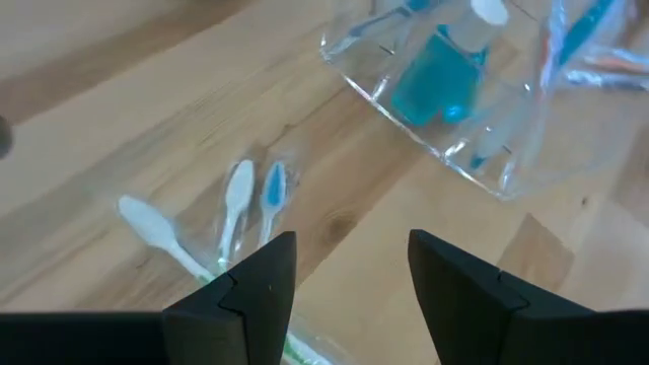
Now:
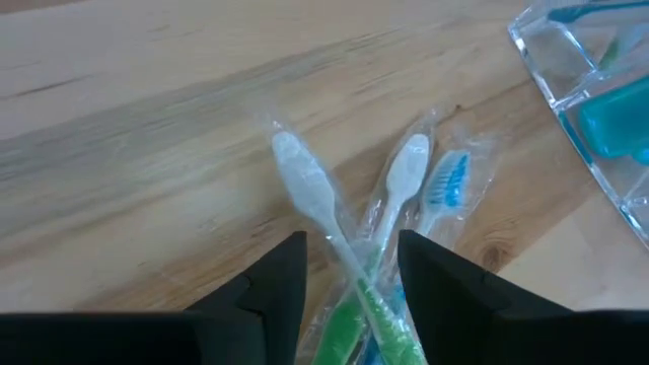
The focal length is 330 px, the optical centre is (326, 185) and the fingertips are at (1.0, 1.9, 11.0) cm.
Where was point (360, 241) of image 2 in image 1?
[214, 249]
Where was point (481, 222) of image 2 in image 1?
[322, 206]
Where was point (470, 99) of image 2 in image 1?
[297, 117]
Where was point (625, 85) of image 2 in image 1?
[413, 62]
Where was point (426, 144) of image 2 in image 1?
[250, 166]
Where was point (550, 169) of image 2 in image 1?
[377, 148]
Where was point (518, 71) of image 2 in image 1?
[336, 82]
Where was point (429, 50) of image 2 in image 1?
[258, 89]
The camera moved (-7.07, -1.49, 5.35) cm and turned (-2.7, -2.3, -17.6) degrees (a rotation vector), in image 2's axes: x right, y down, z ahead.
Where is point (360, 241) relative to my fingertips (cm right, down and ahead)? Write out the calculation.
Match in image 1: (214, 249)
Lens distortion: small
Corrected for the turn = (214, 249) rotated by (2.7, 2.3, 17.6) degrees = (218, 198)
Disparity in x = 218 - 360 = -142 px
Pixels from centre = 218 - 326 = -108 px
Depth = (focal length · move right - pixels from centre · move ahead) / disparity = (330 · (-7.07) - (-108) · 5.35) / (-142) = (-2333.1 - (-577.8)) / (-142) = -1755.3 / (-142) = 12.4 cm
Right of the camera = (x - centre x) · depth / focal length = (360 - 326) · 12.4 / 330 = 1.3 cm
Down from the camera = (y - centre y) · depth / focal length = (241 - 185) · 12.4 / 330 = 2.1 cm
Offset = (right, down, depth) - fingertips = (1.3, 2.1, 12.4) - (1.0, 1.9, 11.0) = (0.3, 0.2, 1.4) cm
Between the fingers? maybe
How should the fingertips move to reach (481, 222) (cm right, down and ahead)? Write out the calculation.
Match in image 1: (322, 206)
Lens distortion: small
Corrected for the turn = (322, 206) rotated by (2.7, 2.3, 17.6) degrees = (331, 190)
Disparity in x = 331 - 481 = -150 px
Pixels from centre = 331 - 326 = 5 px
Depth = (focal length · move right - pixels from centre · move ahead) / disparity = (330 · (-7.07) - 5 · 5.35) / (-150) = (-2333.1 - 26.75) / (-150) = -2359.85 / (-150) = 15.7 cm
Right of the camera = (x - centre x) · depth / focal length = (481 - 326) · 15.7 / 330 = 7.4 cm
Down from the camera = (y - centre y) · depth / focal length = (222 - 185) · 15.7 / 330 = 1.8 cm
Offset = (right, down, depth) - fingertips = (7.4, 1.8, 15.7) - (1.0, 1.9, 11.0) = (6.4, -0.1, 4.7) cm
Between the fingers? no
